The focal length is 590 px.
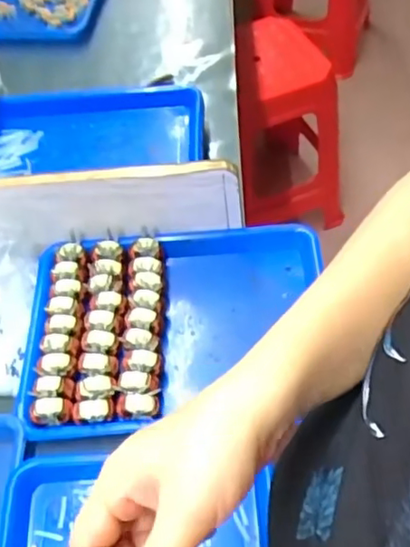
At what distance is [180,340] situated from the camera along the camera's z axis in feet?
2.129

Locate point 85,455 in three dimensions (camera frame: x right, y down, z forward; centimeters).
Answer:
(-11.3, 17.3, 55.2)

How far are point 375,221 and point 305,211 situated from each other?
1.166 metres

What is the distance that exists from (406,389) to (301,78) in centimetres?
116.4

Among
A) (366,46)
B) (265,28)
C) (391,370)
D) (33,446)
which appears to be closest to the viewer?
(391,370)

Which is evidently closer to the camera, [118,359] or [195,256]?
[118,359]

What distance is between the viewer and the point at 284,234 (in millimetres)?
698

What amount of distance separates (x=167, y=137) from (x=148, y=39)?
23.9 centimetres

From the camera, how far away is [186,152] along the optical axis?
79.3 centimetres

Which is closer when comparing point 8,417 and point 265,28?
point 8,417

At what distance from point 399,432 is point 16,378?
491mm

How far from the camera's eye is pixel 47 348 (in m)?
0.620

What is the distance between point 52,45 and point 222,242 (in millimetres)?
548

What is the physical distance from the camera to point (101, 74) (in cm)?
100.4

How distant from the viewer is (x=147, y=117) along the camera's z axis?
86.3 centimetres

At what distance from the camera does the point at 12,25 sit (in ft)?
3.446

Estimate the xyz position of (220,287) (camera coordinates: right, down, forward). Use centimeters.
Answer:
(1.8, 1.7, 69.1)

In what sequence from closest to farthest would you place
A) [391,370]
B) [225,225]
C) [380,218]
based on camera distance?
[391,370], [380,218], [225,225]

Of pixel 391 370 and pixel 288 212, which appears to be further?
pixel 288 212

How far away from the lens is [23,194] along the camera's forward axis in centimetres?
66.4

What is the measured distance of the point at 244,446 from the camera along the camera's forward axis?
28.3 cm

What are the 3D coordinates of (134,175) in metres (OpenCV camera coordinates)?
(-0.077, -0.107, 0.644)

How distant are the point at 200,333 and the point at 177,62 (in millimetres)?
500
